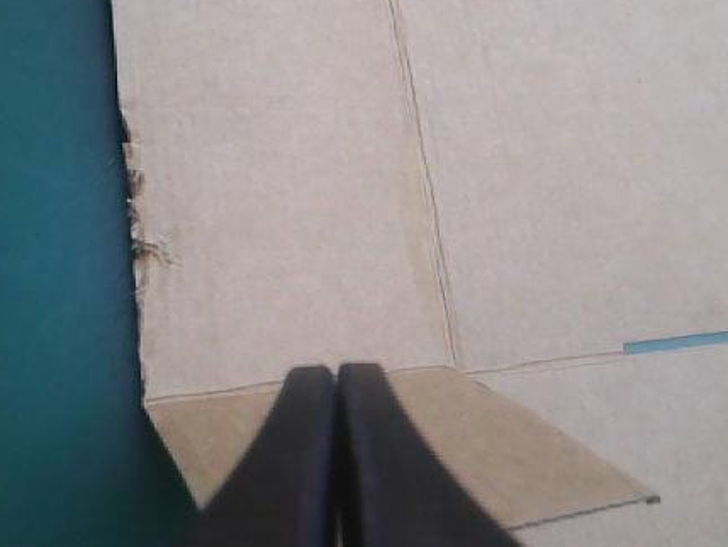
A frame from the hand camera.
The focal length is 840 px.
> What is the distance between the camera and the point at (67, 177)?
25.0 centimeters
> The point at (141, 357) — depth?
24.6 centimeters
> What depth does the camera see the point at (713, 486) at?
28.0 centimeters
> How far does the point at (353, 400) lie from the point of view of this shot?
10.4 centimeters
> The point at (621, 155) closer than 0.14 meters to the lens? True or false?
False
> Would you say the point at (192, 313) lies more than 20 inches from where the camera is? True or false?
False
